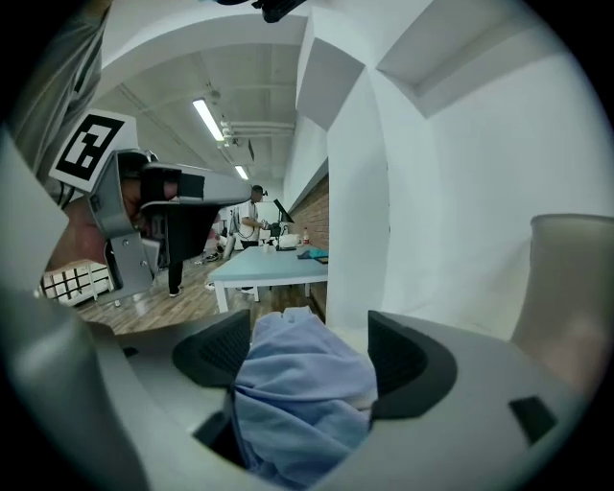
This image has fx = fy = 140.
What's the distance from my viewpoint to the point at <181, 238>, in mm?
I'd say 123 mm.
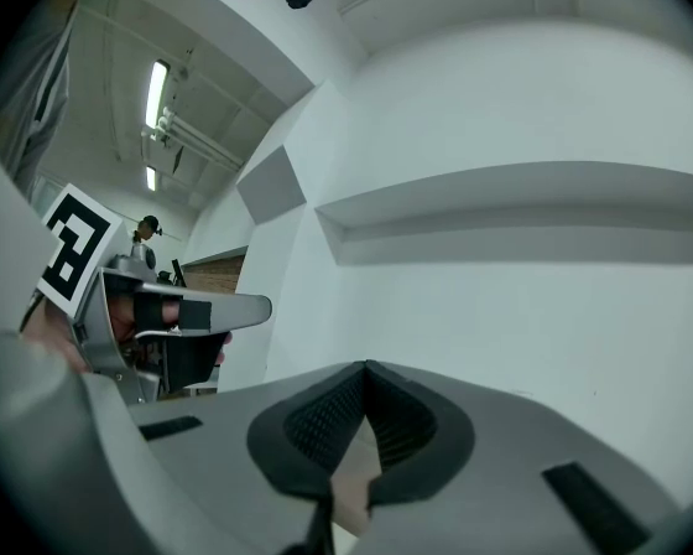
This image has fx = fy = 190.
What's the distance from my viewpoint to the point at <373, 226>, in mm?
I'd say 620 mm.
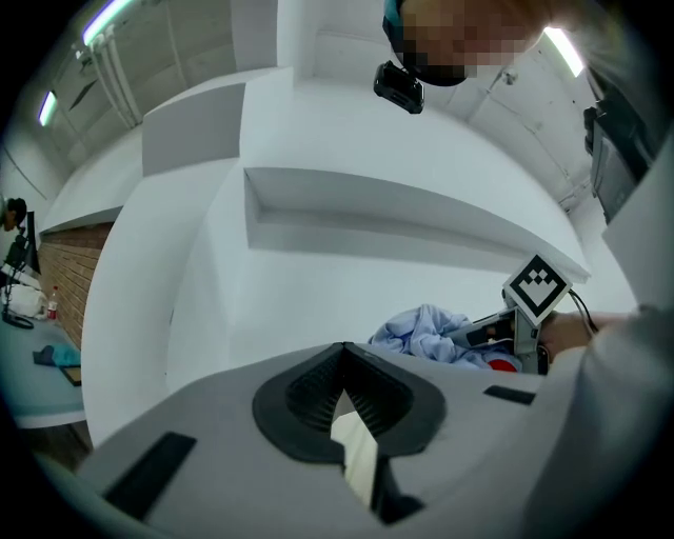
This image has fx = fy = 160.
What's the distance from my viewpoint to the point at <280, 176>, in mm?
I'd say 356 mm.
